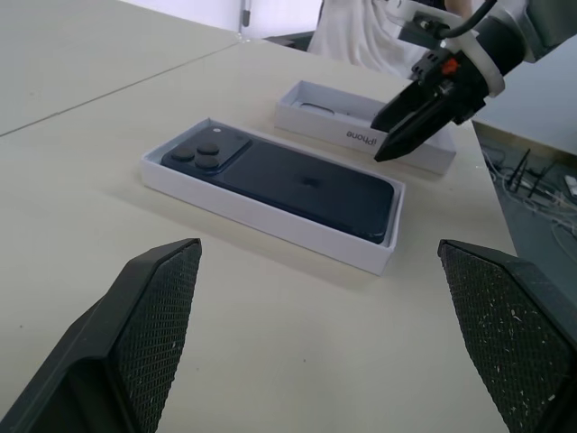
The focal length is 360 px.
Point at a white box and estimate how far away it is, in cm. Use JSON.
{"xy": [370, 256], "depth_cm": 21.3}
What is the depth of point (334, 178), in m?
0.263
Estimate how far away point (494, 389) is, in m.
0.076
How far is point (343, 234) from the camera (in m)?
0.212
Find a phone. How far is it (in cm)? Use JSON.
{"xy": [347, 200], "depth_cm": 24.1}
